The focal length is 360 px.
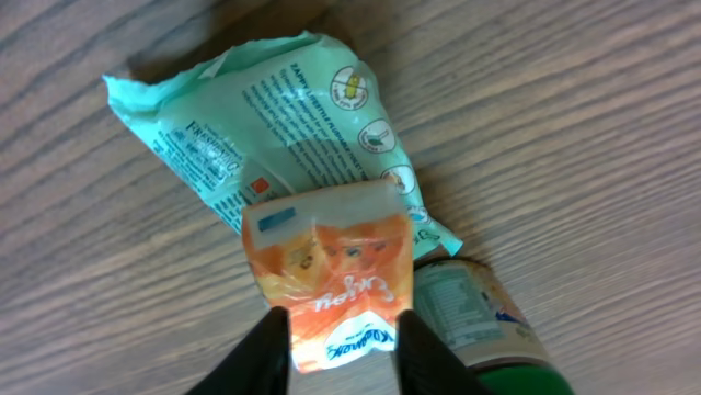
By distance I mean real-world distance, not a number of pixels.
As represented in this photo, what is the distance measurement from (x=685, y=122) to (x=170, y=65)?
219 mm

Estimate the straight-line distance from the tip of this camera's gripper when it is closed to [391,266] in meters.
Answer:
0.028

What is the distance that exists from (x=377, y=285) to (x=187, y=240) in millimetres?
90

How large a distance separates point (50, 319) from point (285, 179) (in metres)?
0.149

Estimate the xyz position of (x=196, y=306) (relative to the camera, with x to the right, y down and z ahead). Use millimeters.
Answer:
(-76, 56, 179)

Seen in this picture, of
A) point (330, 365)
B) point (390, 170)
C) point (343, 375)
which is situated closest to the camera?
point (390, 170)

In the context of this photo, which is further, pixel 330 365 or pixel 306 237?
pixel 330 365

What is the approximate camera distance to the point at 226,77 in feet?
0.322

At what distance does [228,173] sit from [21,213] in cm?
9.7

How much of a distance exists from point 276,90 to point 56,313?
16.4 centimetres

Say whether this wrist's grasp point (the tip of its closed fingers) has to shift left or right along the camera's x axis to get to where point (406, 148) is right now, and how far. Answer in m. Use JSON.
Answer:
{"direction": "right", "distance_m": 0.025}

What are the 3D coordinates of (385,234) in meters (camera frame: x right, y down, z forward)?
(0.012, 0.012, 0.109)

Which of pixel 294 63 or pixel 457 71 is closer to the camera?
pixel 294 63

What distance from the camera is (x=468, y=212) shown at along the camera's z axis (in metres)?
0.171

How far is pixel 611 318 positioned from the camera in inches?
9.18

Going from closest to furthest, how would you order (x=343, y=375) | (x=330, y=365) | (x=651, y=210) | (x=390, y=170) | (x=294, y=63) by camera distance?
(x=294, y=63) < (x=390, y=170) < (x=330, y=365) < (x=651, y=210) < (x=343, y=375)

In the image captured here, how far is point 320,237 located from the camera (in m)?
0.108

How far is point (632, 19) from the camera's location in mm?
134

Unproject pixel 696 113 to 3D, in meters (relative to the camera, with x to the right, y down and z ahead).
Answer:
(0.158, -0.037, 0.160)

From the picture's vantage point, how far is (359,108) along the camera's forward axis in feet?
0.343

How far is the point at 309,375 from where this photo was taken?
221 millimetres

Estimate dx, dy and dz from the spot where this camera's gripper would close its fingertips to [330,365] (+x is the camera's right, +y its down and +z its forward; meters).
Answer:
(-0.007, 0.033, 0.047)

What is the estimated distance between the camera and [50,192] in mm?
138

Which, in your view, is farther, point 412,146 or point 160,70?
point 412,146

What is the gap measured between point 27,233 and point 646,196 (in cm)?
29.0

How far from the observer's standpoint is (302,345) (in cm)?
13.2

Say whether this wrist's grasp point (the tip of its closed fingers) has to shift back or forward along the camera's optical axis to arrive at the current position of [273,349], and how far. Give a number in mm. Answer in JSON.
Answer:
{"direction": "back", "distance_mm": 18}
